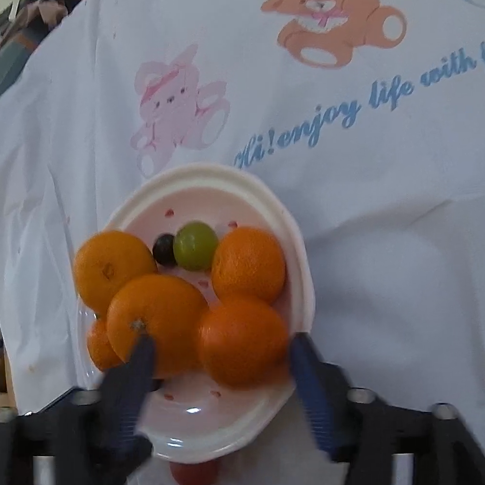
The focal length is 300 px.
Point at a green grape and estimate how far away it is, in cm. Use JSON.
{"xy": [194, 245], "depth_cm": 18.2}
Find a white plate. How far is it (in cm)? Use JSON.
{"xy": [194, 421], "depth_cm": 16.8}
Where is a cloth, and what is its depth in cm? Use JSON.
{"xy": [444, 162], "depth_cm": 11.4}
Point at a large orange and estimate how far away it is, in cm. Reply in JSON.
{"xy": [111, 258], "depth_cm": 18.5}
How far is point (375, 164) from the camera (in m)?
0.137
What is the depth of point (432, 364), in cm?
10.6
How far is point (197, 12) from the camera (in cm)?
25.0
